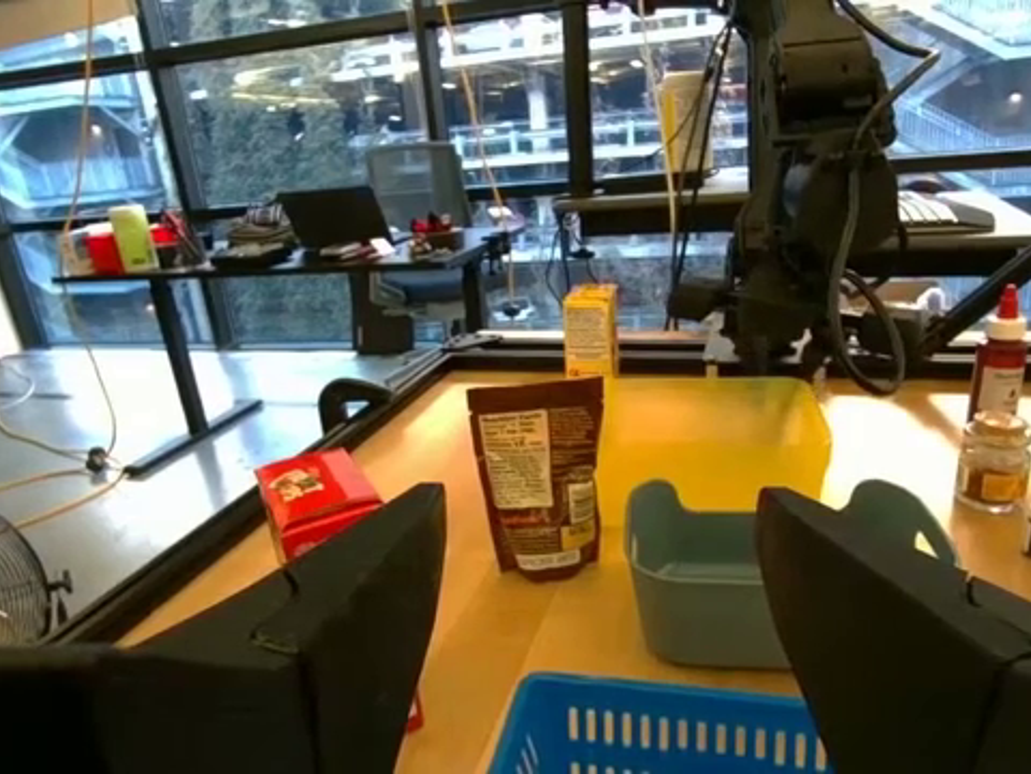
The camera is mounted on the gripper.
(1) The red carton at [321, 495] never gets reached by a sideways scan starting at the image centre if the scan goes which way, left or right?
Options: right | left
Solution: right
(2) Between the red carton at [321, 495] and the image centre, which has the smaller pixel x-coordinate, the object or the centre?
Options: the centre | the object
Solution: the object
